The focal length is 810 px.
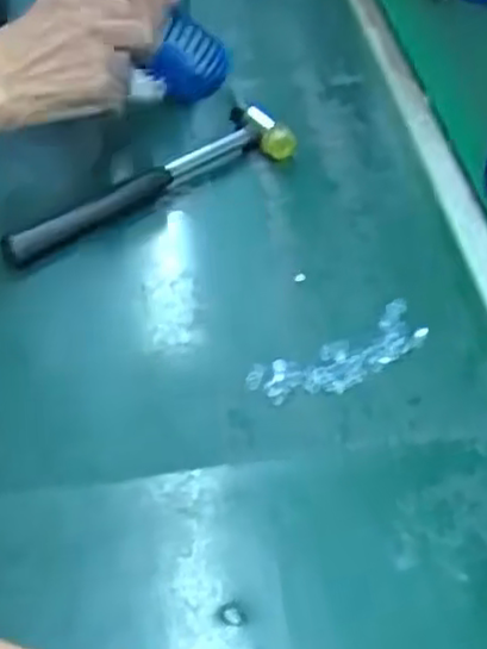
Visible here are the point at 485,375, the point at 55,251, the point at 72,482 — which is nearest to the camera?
the point at 72,482

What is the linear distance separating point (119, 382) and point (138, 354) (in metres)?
0.024

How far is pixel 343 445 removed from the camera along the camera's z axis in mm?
479

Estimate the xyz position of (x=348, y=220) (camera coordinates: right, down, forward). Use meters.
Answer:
(0.080, -0.078, 0.611)

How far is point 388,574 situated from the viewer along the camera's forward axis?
0.429m

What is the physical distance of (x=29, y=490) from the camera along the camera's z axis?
1.511 ft

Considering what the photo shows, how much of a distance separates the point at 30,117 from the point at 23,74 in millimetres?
31

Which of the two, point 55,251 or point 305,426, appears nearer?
point 305,426

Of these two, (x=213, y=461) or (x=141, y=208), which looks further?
(x=141, y=208)

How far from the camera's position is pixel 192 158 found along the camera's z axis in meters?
0.627

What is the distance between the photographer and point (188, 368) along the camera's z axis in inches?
20.35

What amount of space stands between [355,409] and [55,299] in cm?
21.4

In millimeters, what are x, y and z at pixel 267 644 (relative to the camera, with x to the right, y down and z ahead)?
(12, 163, 404)

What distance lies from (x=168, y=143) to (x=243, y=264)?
0.129m

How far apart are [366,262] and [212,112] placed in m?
0.199

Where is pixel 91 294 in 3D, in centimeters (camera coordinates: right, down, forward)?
(-10.2, -2.0, 55.4)

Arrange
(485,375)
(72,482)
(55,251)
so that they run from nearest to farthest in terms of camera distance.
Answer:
(72,482), (485,375), (55,251)

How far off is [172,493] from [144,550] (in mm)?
38

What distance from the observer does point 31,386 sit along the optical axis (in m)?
0.506

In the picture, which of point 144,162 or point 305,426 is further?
point 144,162

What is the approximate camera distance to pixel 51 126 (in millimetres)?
575

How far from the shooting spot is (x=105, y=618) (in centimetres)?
40.9

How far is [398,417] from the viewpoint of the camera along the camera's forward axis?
49.4cm
